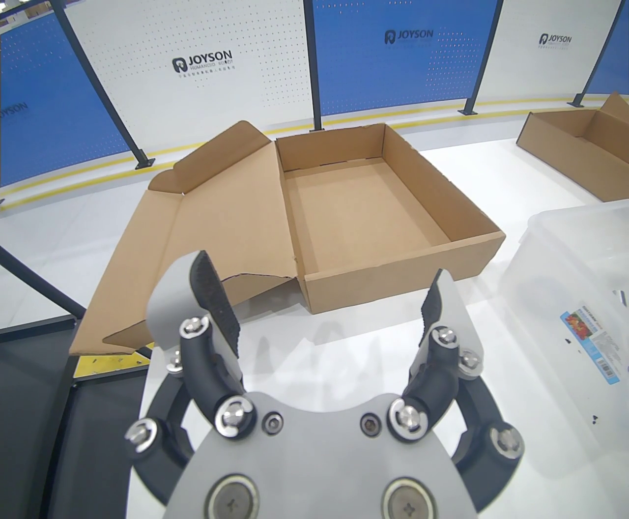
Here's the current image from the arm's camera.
Compared with the spot at pixel (192, 426), is the spot at pixel (228, 36) farther from the camera? Write 1 for yes and 0 for no. Answer: 1
Distance of the spot at pixel (436, 22) from the lens, in centimetres? Roughly is fine. Reply in plain English. Answer: 149 cm from the camera.
Which has the lower depth value, the spot at pixel (380, 98) or the tub at (554, 254)? Reply in plain English. Answer: The tub at (554, 254) is in front.
